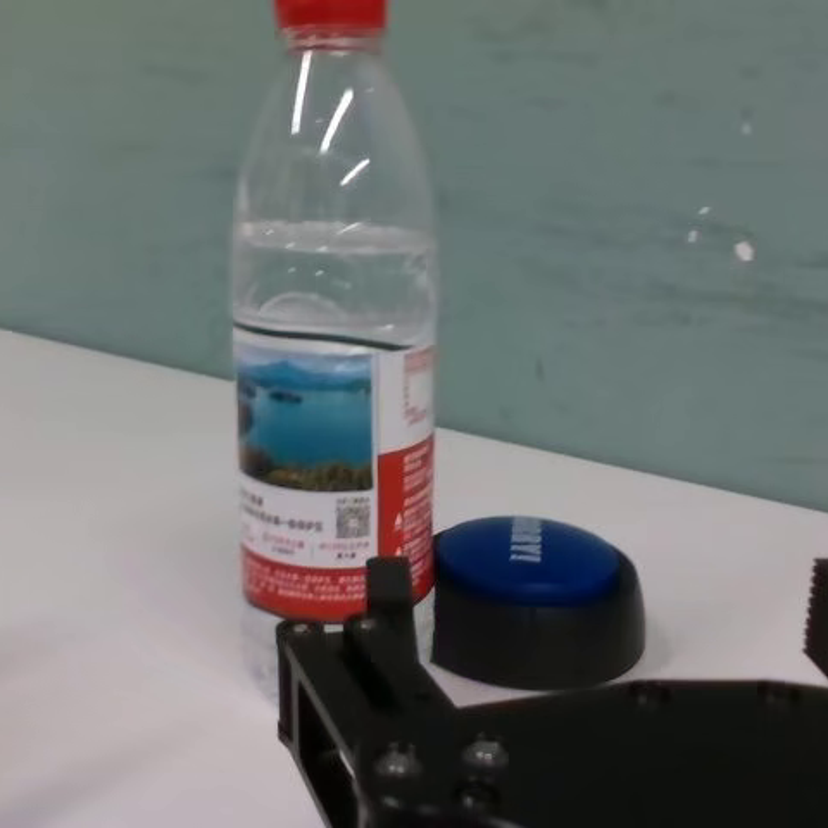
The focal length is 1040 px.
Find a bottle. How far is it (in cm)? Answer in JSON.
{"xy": [333, 228], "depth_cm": 28.6}
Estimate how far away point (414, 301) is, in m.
0.30
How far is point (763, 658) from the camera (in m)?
0.38
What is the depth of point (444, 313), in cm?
62.6
